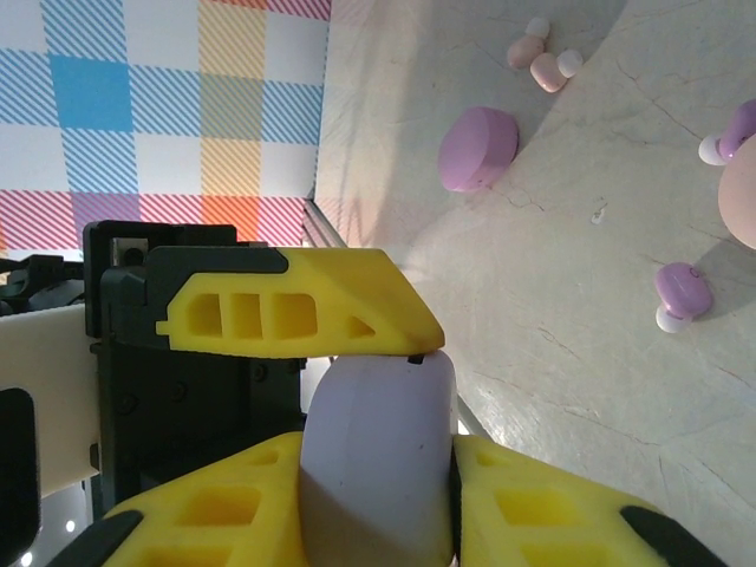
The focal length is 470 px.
Q1. To make the lilac pebble bump the white-tipped lilac bud by a sideways shove, should the shove go rightward or leftward, as the camera sees it?
A1. rightward

Q2. Approaching the white-tipped lilac bud to sweep it apart from the lilac pebble: come at it from the right or left, in camera terms?
A2. left

Q3. Making a collage where they overlap and the real depth order is kept, which of the white-tipped lilac bud or the lilac pebble goes behind?
A3. the lilac pebble

Q4. If the camera may only move in a straight line, which of the lilac pebble or the white-tipped lilac bud is the longer trip to bump?
A4. the lilac pebble

Q5. Moving your eyes downward from the top of the picture, which do you hit first: the white-tipped lilac bud or the lilac pebble?
A5. the lilac pebble

